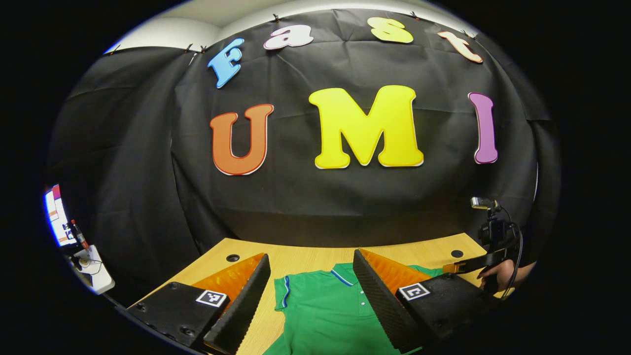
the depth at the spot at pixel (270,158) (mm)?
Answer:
I'd estimate 491 mm.
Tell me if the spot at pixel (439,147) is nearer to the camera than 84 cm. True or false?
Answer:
true
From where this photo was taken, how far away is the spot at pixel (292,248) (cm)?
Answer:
The spot at pixel (292,248) sits about 54.9 cm away.
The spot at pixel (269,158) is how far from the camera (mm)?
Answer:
It's 492 mm away.
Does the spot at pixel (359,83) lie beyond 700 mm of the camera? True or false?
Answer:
false
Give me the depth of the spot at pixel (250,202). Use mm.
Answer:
Estimated at 550 mm.
